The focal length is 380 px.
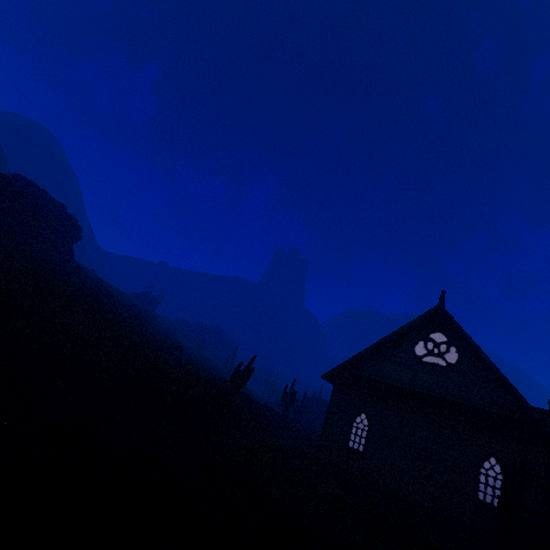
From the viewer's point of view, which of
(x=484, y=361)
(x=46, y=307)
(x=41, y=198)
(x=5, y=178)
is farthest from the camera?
(x=41, y=198)

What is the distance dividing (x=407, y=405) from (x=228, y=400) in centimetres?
930

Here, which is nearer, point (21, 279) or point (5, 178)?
point (21, 279)

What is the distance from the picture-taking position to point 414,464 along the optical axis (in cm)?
1916

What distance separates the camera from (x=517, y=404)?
18172mm

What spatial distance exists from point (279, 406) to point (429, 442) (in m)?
37.1

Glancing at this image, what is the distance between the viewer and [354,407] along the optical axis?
71.0 ft

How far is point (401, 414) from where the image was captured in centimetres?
2036

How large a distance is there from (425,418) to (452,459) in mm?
1983

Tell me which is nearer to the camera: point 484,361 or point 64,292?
point 484,361

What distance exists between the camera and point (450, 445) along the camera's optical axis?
61.6 feet

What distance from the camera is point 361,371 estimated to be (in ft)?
73.2

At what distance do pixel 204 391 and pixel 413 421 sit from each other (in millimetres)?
10563

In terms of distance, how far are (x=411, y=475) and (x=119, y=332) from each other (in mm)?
17666

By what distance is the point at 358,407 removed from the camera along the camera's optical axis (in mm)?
21583

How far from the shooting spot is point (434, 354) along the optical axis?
20672 millimetres

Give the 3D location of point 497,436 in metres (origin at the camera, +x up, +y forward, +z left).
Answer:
(-7.12, 18.06, -9.88)

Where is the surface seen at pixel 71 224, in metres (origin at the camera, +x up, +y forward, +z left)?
(5.74, 41.13, 23.06)

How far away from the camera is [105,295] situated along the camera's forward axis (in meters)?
38.3

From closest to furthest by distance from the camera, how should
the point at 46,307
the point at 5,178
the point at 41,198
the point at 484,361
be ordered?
1. the point at 46,307
2. the point at 484,361
3. the point at 5,178
4. the point at 41,198

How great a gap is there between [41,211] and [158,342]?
18653 mm

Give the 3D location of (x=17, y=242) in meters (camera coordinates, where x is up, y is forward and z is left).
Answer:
(2.54, 27.86, 19.84)

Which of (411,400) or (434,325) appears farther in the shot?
(434,325)
